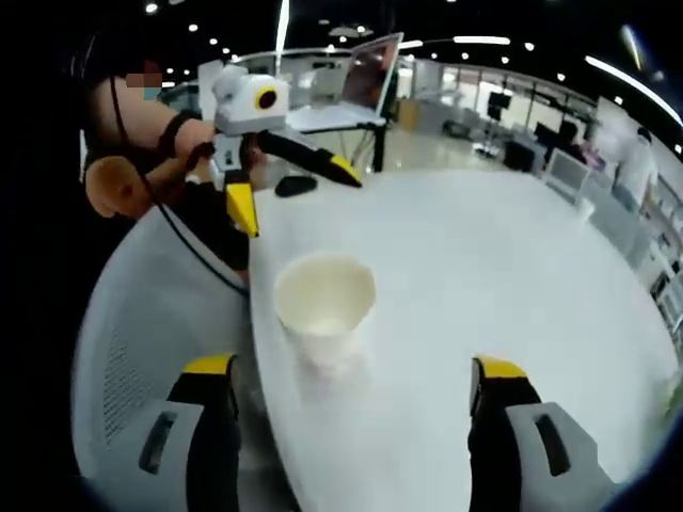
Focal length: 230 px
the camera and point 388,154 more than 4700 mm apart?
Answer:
no
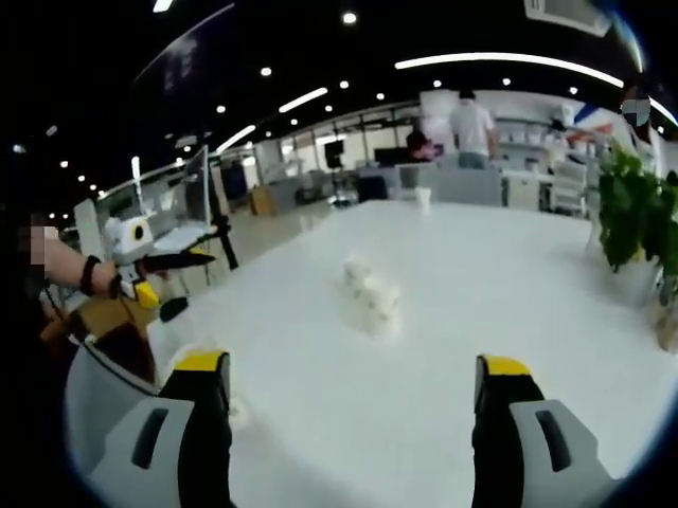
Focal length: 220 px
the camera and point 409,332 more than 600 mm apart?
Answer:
no
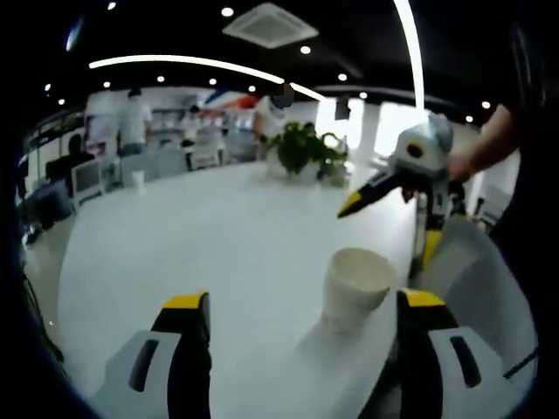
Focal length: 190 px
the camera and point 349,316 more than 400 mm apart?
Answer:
no
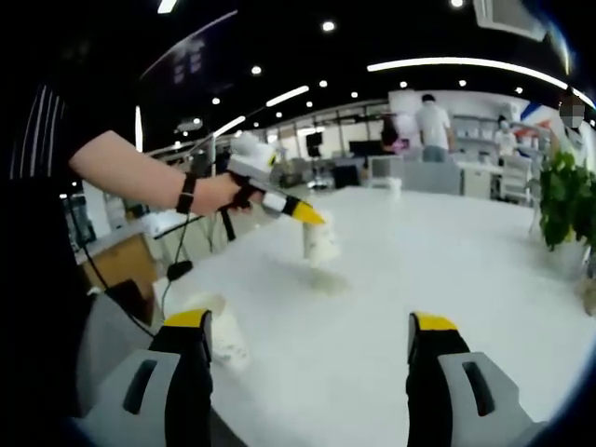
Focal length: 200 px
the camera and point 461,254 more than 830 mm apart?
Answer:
no
